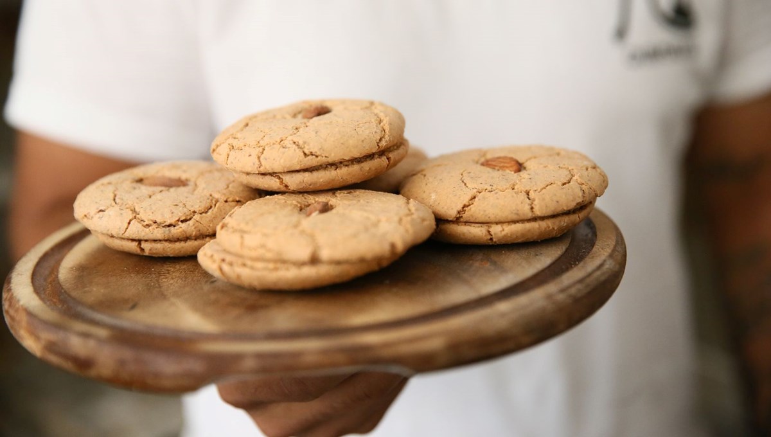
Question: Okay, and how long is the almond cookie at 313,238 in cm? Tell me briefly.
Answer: 8.0 centimetres, roughly.

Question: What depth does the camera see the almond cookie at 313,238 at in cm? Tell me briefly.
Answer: 26.5 centimetres from the camera.

